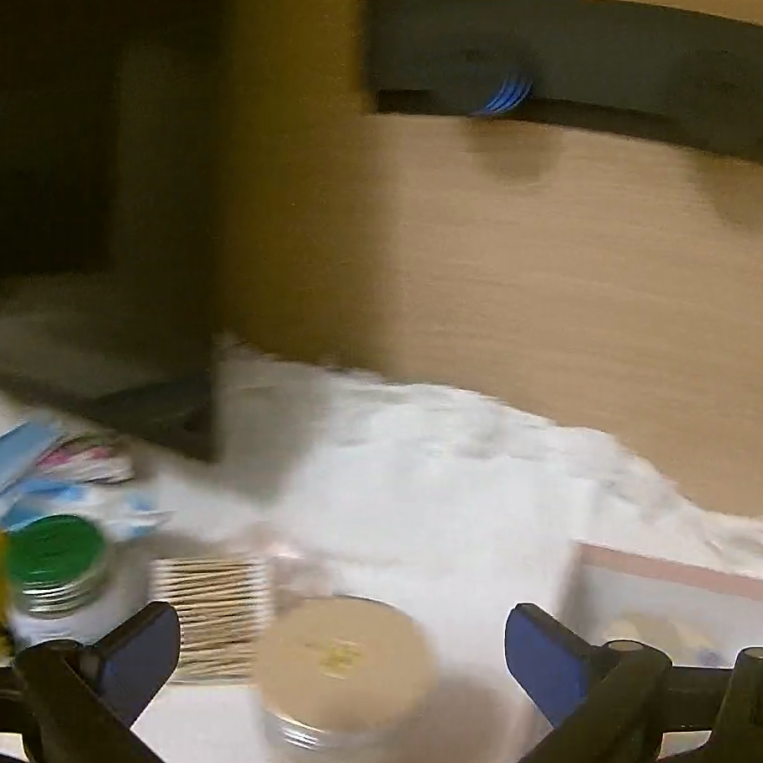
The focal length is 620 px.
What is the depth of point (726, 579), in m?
0.31
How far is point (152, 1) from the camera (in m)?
0.27
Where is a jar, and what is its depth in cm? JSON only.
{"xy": [343, 671], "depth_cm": 22.9}
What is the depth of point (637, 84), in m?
0.27
